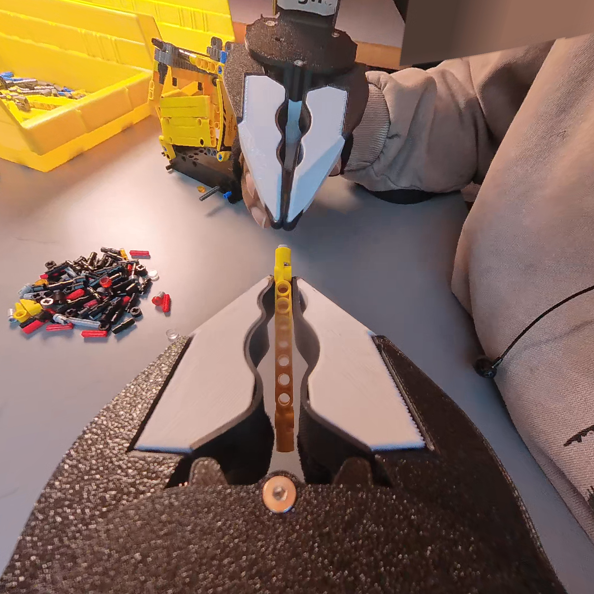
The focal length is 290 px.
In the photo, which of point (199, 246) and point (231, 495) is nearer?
point (231, 495)

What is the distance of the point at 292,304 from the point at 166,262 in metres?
0.173

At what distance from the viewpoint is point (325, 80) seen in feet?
0.630

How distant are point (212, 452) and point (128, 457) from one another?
1.7 cm

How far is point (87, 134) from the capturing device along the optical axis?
0.338m

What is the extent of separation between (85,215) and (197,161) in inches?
4.93

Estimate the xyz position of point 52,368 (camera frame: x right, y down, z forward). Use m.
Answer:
(-0.163, 0.048, 0.184)

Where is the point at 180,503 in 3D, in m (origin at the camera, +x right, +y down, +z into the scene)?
(-0.021, 0.036, 0.048)

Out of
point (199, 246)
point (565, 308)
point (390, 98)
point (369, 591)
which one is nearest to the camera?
point (369, 591)

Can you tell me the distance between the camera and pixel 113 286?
21.8 cm

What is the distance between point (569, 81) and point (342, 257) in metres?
0.185

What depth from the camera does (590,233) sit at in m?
0.169

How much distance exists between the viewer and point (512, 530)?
50 mm

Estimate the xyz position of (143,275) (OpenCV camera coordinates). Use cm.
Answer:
(-13.0, -1.8, 24.0)

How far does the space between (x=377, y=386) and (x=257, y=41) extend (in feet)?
0.731

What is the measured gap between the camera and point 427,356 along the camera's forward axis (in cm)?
22.6

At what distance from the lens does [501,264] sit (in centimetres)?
21.6

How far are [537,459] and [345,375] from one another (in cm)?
18.8

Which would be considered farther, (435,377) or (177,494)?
(435,377)

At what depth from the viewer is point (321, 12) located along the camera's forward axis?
0.664 ft

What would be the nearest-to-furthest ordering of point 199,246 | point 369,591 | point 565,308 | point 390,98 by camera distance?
point 369,591, point 565,308, point 199,246, point 390,98

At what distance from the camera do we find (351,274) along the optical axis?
27.1 centimetres

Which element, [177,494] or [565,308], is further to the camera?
[565,308]
